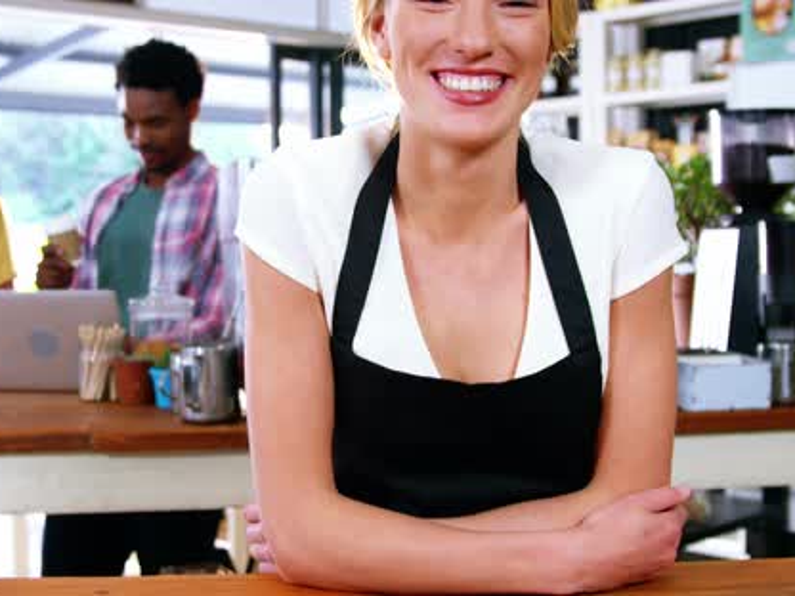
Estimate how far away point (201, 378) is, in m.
2.32
